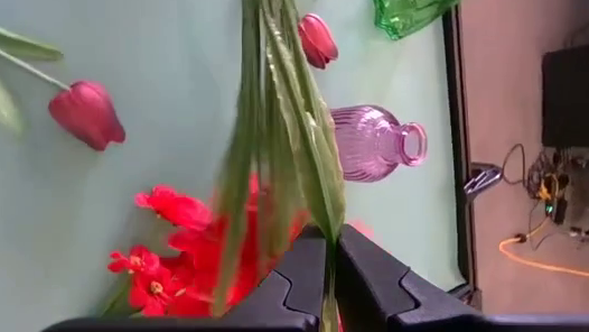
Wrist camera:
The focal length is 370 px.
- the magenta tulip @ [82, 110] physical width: 0.035 m
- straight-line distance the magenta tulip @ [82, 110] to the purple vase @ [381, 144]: 0.201 m
